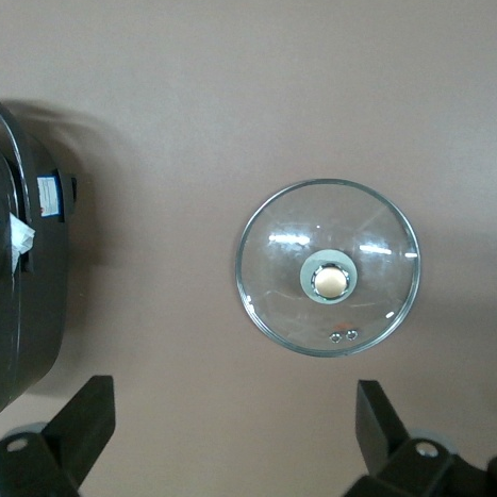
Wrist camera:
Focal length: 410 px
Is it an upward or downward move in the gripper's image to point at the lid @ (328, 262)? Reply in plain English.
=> The answer is up.
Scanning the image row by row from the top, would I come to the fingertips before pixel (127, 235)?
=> No.
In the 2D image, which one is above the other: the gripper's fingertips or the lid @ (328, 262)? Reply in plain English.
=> The lid @ (328, 262) appears above the gripper's fingertips in the 2D image.
